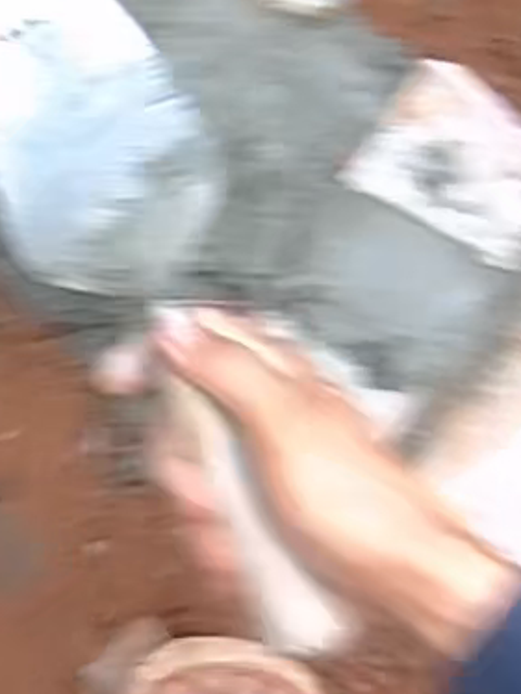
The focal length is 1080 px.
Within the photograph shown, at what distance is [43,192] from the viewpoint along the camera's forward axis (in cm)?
44.6

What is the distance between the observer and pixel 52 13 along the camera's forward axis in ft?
1.441

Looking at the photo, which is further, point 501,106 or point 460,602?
point 501,106

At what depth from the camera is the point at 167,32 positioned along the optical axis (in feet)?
1.819

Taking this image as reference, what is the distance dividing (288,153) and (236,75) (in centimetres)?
5.0

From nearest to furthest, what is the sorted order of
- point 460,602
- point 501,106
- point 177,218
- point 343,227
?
1. point 460,602
2. point 177,218
3. point 343,227
4. point 501,106

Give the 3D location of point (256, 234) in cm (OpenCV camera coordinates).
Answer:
(-0.2, -5.7, 55.2)

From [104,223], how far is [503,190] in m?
0.269

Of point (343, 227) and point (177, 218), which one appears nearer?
point (177, 218)

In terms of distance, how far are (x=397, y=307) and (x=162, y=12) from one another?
198 mm

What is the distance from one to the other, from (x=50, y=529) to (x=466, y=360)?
247 millimetres

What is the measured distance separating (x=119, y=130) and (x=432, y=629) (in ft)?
0.759

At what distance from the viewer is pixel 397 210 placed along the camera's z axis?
1.938ft

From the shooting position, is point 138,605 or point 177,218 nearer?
point 177,218

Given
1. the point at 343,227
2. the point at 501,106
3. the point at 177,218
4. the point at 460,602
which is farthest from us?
the point at 501,106

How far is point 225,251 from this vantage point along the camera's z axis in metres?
0.551

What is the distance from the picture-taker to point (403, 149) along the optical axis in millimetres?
602

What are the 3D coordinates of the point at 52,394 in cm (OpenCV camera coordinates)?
(-11.5, 2.6, 58.7)

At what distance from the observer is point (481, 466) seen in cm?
60.8

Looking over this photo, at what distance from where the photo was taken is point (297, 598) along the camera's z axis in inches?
15.85

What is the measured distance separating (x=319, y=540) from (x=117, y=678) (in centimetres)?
25.6

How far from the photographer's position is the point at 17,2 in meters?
0.438

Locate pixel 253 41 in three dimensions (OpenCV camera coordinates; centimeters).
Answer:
(-0.4, -16.6, 58.2)
